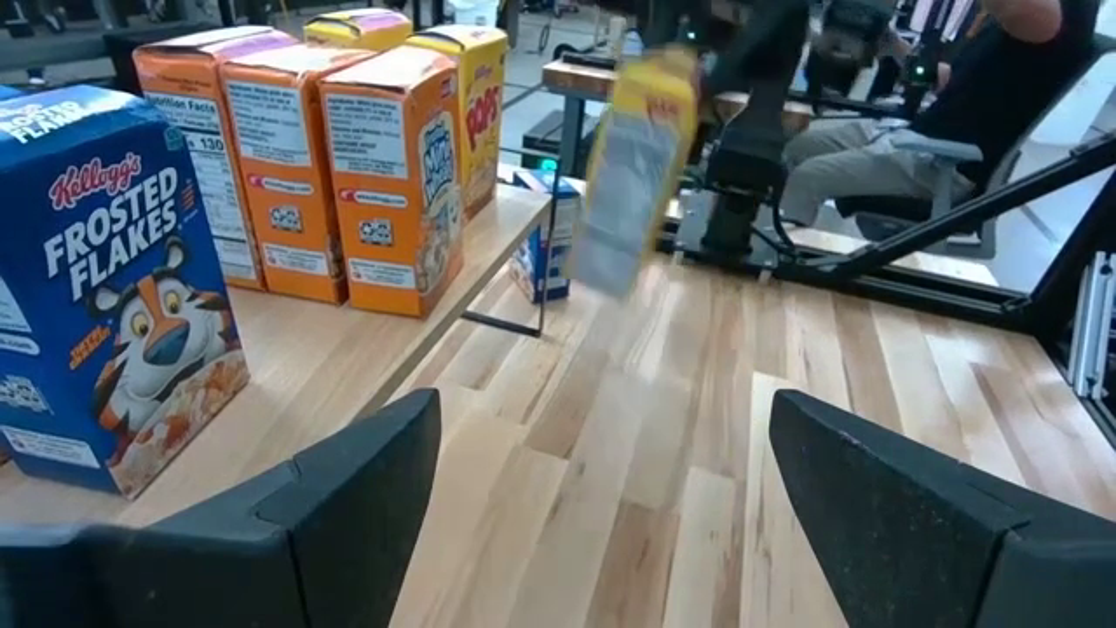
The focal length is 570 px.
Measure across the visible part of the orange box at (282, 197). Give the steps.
Real span ≈ 12.8 cm
Edge pixels: (272, 290), (299, 44)
Span in pixels = √((299 - 272)² + (290 - 44)²) = 247 px
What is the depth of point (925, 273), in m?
0.714
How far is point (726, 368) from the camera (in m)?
0.547
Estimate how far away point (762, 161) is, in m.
0.630
